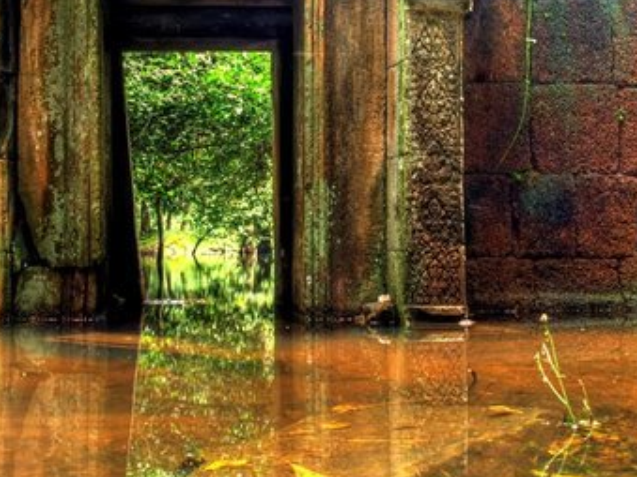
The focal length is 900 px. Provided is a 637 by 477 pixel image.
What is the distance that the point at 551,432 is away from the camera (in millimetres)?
2462

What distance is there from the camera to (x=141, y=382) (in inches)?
127

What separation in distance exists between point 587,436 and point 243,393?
3.66 ft

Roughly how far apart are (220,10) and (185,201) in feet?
20.9

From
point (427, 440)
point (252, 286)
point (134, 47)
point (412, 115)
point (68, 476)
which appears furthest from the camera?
point (252, 286)

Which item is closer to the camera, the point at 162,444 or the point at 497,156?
the point at 162,444

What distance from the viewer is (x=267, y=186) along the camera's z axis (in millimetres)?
13168

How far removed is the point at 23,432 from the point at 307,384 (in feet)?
3.67

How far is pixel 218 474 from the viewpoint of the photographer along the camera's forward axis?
6.80 feet

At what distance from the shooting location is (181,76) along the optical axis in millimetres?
11935

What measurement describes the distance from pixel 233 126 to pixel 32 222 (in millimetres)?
6920

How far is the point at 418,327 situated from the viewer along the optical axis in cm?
497

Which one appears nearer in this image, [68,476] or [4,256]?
[68,476]

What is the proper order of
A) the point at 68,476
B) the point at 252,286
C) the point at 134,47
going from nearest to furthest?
the point at 68,476
the point at 134,47
the point at 252,286

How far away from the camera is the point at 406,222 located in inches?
198

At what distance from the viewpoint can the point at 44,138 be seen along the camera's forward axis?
526 centimetres

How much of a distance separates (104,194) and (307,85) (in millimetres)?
1435

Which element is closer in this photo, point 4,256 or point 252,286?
point 4,256

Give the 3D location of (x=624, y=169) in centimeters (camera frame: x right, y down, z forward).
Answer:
(190, -44, 580)

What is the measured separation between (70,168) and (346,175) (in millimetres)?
1664

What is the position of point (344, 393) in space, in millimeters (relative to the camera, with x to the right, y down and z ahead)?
(82, 509, 3048)

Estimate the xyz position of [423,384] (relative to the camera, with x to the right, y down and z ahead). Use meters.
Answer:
(0.36, 0.50, 3.22)

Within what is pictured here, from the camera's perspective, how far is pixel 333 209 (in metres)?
5.39
